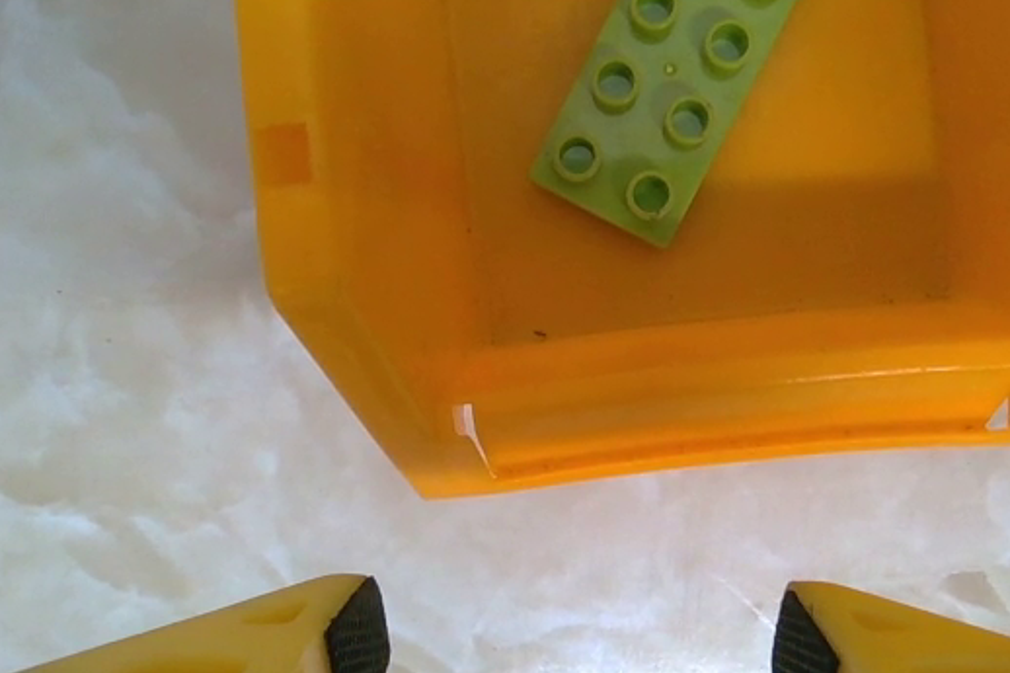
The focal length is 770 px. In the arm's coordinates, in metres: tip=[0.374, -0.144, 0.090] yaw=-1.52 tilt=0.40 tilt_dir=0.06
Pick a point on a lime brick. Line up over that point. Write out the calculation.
Lime brick: pixel (673, 67)
Going straight down, the gripper lands at: (578, 473)
Error right in the picture ≈ 0.018 m
Error up in the picture ≈ 0.084 m
Picture right, in the arm's axes = (cos(yaw), sin(yaw)) = (cos(-1.52), sin(-1.52)) = (0.051, -0.999)
Picture up, in the arm's axes = (-sin(yaw), cos(yaw)) = (0.999, 0.051)
Move = error right × picture right + error up × picture up = 0.018 × (0.051, -0.999) + 0.084 × (0.999, 0.051) = (0.085, -0.014) m
New position = tip + move = (0.374, -0.144) + (0.085, -0.014) = (0.459, -0.158) m
Distance to move = √(0.085² + (-0.014)²) = 0.086 m
Lined up to begin with (within 0.02 m)? 0.086 ≥ 0.02, so no
